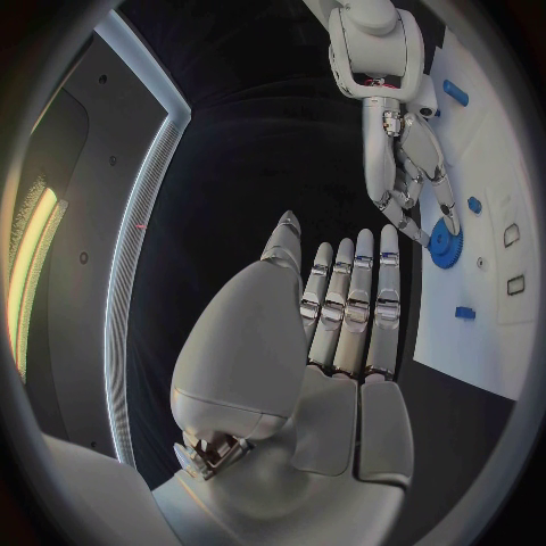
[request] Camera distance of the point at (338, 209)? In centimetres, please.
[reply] 57.9cm
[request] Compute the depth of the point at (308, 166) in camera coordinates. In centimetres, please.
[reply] 65.0cm
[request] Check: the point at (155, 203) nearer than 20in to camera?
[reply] No
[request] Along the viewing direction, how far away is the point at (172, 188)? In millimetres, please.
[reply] 936mm
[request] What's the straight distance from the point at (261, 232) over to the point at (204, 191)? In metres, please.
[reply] 0.461m
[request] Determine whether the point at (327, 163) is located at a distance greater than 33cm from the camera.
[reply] Yes
